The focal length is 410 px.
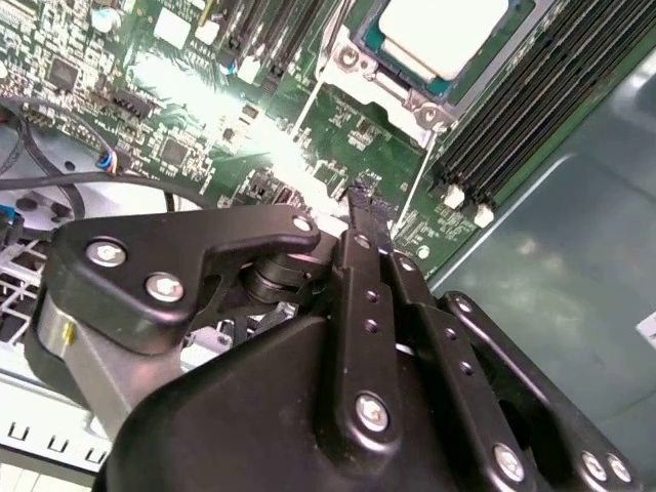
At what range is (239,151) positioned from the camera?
0.683 feet

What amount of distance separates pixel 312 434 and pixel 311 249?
0.192ft

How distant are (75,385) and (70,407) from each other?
14.5cm

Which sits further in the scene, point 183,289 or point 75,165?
point 75,165

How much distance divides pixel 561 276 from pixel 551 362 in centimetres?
3.8

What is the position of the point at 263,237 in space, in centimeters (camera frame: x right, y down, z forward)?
(-1.5, -0.2, 10.0)

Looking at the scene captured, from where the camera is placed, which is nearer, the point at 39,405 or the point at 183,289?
the point at 183,289

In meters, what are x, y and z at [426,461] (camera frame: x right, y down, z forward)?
(0.017, 0.036, 0.067)

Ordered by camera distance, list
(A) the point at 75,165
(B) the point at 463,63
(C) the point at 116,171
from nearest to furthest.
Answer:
(B) the point at 463,63 → (C) the point at 116,171 → (A) the point at 75,165

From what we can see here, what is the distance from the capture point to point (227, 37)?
0.557 feet

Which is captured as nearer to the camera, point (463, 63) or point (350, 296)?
point (350, 296)

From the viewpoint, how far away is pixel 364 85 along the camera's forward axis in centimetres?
18.3

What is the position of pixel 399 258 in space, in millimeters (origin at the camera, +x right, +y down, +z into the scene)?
(24, 5, 133)

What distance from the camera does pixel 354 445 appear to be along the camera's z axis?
0.06 m

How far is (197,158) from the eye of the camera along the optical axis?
0.689 ft

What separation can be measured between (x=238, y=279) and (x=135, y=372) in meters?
0.05

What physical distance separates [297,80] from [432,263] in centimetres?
13.0

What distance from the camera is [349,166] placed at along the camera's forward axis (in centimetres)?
21.2

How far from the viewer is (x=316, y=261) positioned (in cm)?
11.5

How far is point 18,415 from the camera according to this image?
0.629ft

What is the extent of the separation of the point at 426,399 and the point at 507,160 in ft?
0.54

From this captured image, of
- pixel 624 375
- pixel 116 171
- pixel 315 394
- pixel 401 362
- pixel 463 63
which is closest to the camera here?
pixel 315 394

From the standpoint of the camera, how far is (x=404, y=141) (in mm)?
205
